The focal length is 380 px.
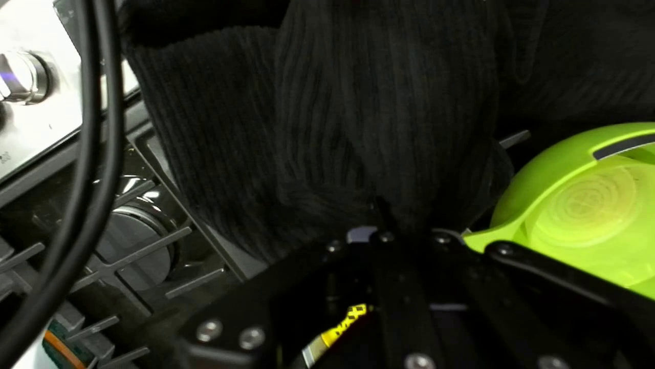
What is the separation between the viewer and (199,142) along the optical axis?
0.185 metres

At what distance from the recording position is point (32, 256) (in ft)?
1.404

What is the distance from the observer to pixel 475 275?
100 mm

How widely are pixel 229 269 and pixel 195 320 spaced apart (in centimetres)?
34.6

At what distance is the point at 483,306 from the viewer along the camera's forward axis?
0.289 ft

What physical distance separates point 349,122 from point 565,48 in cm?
20.7

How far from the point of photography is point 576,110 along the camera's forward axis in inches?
11.16

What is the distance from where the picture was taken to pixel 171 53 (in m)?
0.178

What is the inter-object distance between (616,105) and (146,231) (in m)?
0.448

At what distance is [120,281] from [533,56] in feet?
1.561

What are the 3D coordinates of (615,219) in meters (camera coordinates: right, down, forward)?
(0.246, 0.030, 0.321)

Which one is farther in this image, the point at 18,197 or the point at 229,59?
the point at 18,197

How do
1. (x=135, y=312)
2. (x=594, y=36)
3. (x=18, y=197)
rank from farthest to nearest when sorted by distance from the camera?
1. (x=135, y=312)
2. (x=18, y=197)
3. (x=594, y=36)

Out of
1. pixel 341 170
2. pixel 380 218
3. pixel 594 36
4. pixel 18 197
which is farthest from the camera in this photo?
pixel 18 197

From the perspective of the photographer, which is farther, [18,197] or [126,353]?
[126,353]

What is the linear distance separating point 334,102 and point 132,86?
25.6 cm

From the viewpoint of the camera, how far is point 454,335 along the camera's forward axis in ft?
0.285

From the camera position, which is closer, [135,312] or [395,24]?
[395,24]

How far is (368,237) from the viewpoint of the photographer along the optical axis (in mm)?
130

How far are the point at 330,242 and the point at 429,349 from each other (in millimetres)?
54

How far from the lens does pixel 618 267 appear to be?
0.326 m

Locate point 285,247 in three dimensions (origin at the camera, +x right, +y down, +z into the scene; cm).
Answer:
(-2.0, 3.0, 18.1)

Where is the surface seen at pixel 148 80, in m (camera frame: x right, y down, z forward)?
(-0.084, -0.049, 0.176)
